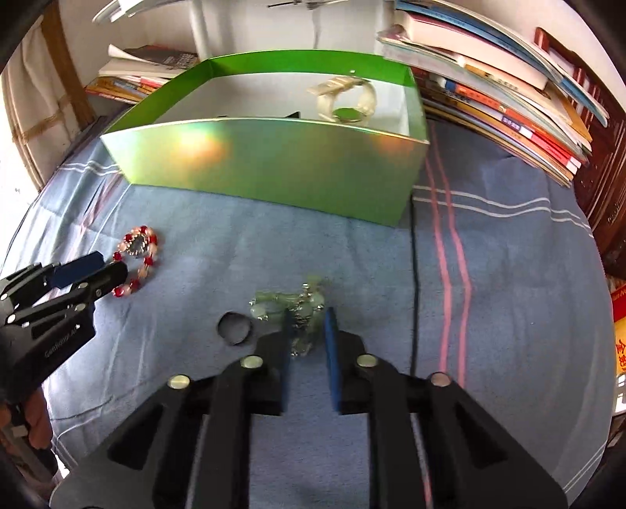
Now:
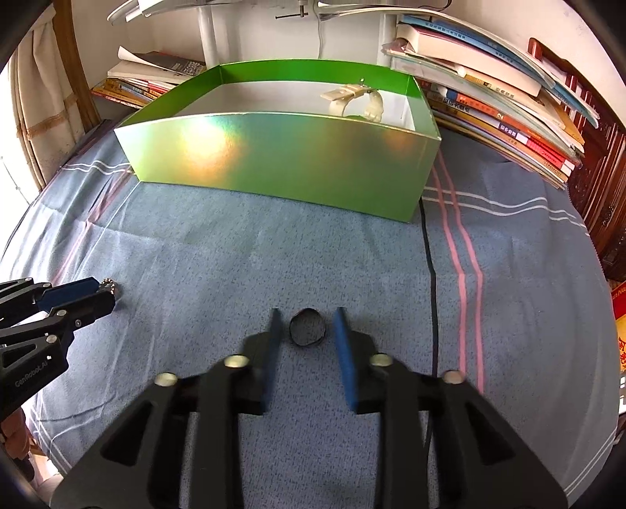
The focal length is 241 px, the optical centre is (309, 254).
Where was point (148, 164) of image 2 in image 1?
[137, 168]
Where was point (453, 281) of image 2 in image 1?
[438, 293]
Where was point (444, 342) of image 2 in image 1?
[423, 357]
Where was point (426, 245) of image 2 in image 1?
[413, 252]
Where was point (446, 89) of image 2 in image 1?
[445, 79]
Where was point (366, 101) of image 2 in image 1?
[358, 93]
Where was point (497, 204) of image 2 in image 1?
[495, 204]
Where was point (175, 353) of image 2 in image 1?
[163, 359]
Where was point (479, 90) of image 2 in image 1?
[480, 81]
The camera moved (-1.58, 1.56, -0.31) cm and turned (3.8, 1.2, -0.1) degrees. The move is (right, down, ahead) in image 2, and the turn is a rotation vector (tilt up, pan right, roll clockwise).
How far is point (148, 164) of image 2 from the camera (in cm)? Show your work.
Same point in image 1: (137, 168)
Lens distortion: too large to triangulate
Depth ≈ 18.3 cm
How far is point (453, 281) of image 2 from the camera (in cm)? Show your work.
Same point in image 1: (438, 293)
Lens distortion: too large to triangulate
Depth ≈ 13.7 cm
